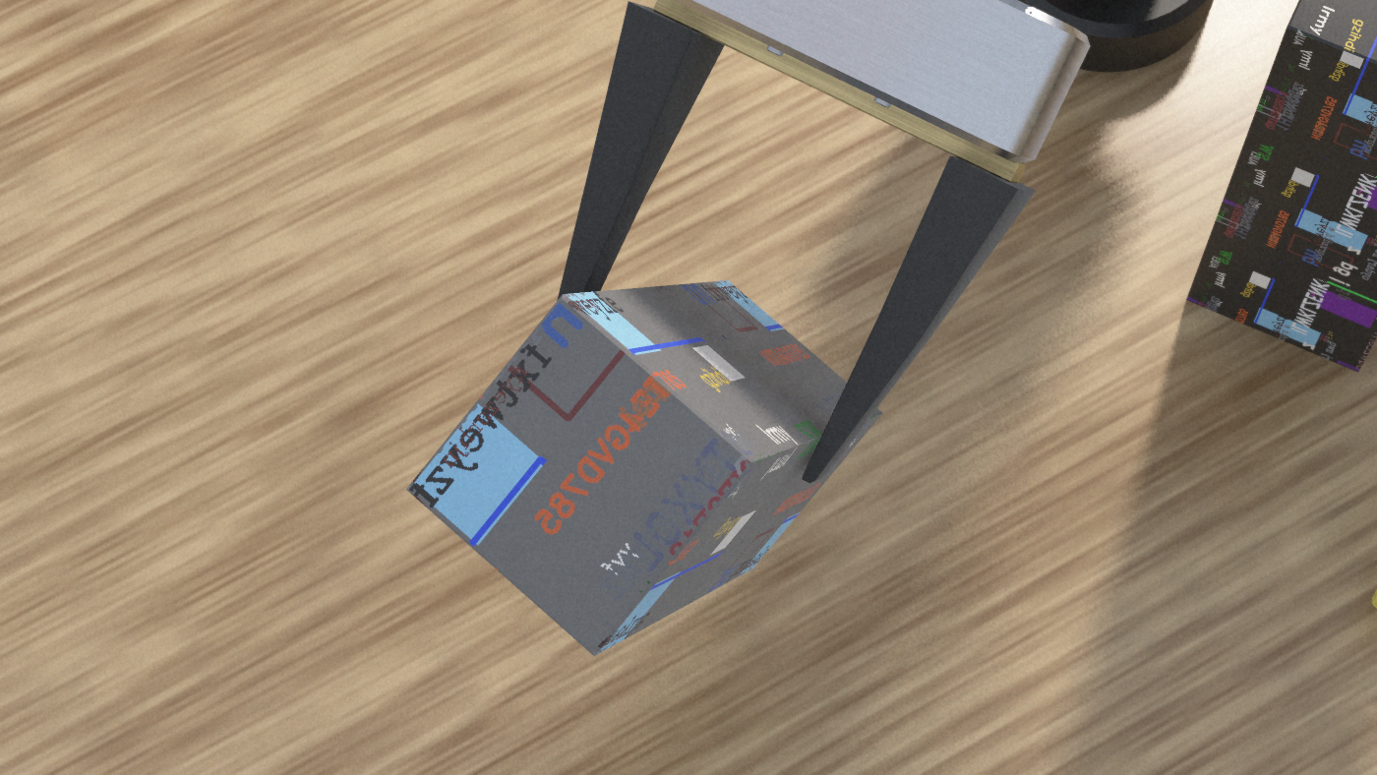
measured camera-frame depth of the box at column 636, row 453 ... 76 centimeters
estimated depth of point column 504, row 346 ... 112 centimeters
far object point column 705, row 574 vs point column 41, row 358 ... point column 41, row 358
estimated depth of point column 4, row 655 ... 107 centimeters
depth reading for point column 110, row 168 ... 115 centimeters
